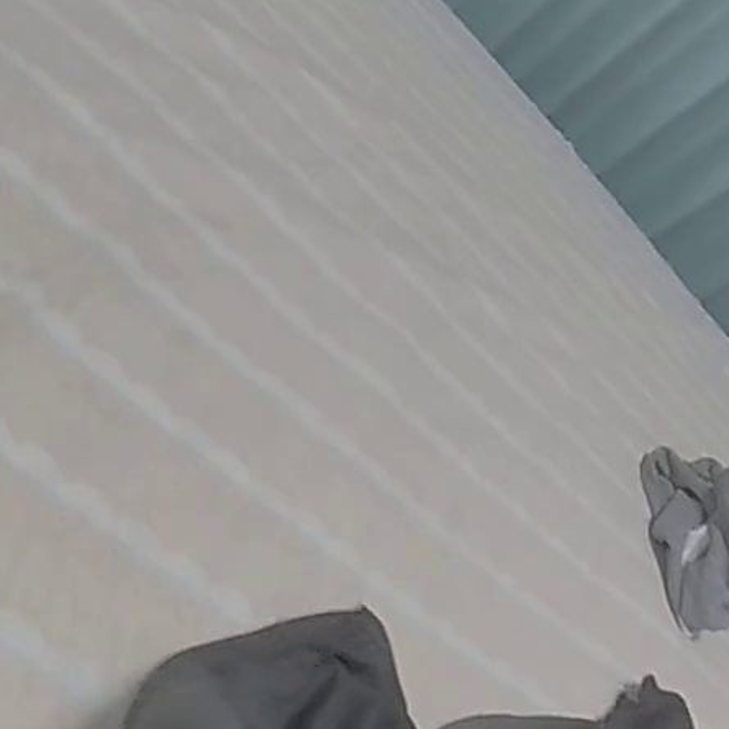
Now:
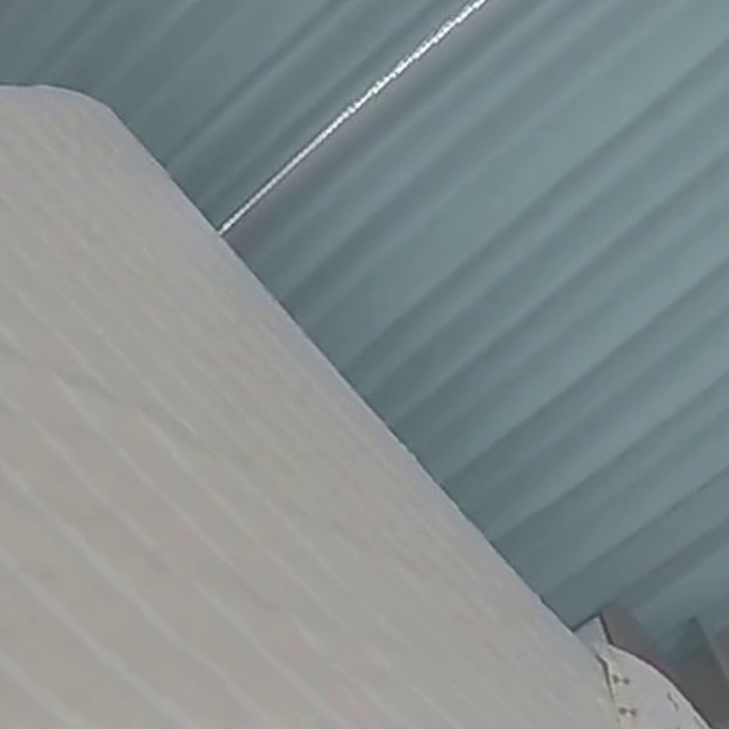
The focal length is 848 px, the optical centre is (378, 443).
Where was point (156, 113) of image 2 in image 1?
out of view
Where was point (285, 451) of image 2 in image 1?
[448, 120]
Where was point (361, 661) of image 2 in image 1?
[543, 339]
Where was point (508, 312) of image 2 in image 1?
out of view
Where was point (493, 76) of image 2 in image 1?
out of view
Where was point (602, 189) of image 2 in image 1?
out of view
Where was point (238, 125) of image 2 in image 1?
out of view
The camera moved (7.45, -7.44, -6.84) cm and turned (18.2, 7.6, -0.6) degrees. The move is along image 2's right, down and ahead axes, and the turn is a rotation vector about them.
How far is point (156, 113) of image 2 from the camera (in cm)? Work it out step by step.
In image 1: out of view, so can't triangulate
Depth by eye ≈ 176.9 cm
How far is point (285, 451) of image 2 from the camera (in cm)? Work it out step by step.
In image 1: (448, 120)
Lens distortion: too large to triangulate
Depth by eye ≈ 115.6 cm
